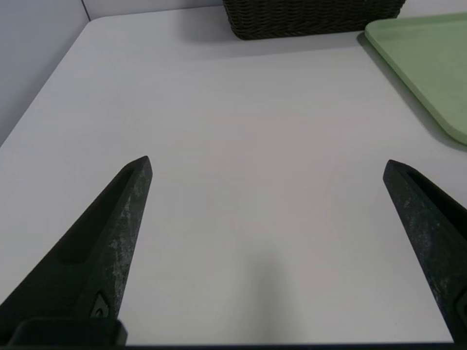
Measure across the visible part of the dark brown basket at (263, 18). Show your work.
Real size ~ 20.5 cm
Edges: (229, 19), (376, 19)
Size in the image = 376 - 229 = 147 px
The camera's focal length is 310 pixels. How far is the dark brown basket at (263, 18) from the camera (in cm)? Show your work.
Distance = focal length * real size / size in the image = 310 * 20.5 / 147 = 43.2 cm
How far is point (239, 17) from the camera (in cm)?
41.6
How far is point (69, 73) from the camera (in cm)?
41.4
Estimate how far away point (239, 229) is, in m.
0.226
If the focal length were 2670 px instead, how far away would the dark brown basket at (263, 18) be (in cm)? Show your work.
Distance = focal length * real size / size in the image = 2670 * 20.5 / 147 = 372.3 cm
